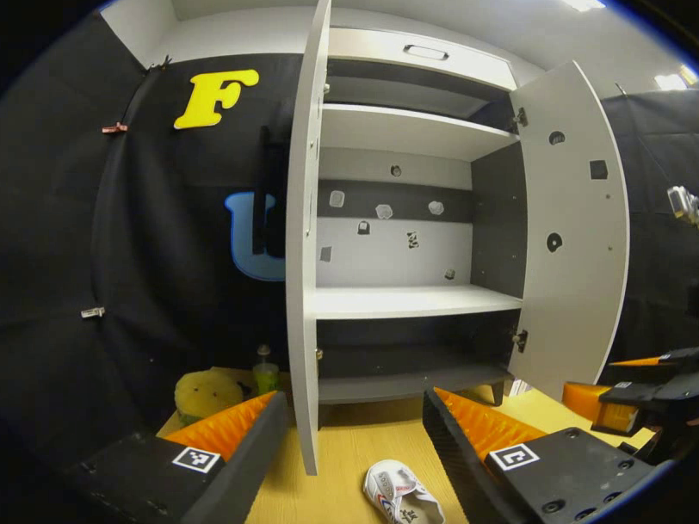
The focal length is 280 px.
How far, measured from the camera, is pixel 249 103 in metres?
0.757

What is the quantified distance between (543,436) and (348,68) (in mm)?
784

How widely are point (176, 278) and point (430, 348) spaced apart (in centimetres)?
80.5

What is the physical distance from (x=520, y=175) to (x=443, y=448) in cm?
65.5

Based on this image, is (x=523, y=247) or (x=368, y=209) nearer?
(x=523, y=247)

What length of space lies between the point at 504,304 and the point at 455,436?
0.507 m

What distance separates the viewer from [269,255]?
781mm

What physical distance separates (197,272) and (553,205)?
0.954 metres

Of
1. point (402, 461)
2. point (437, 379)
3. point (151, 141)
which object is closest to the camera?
point (402, 461)

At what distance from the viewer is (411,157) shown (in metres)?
0.754

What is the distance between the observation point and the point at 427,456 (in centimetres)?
38.9

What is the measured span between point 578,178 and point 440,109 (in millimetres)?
544

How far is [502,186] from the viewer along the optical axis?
0.609 metres

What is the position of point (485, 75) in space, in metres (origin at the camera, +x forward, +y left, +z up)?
(0.479, -0.348, 0.545)

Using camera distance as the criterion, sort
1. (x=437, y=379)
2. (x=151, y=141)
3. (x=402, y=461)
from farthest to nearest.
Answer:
(x=151, y=141), (x=437, y=379), (x=402, y=461)

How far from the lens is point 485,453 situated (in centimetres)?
7.1

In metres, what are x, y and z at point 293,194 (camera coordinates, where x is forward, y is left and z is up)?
(0.216, 0.046, 0.063)

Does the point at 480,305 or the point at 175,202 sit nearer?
the point at 480,305

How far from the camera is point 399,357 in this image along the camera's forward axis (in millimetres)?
648

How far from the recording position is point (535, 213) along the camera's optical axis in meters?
0.487

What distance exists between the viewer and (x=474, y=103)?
0.633 metres

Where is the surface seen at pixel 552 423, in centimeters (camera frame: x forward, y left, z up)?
(39.8, -47.7, -43.1)
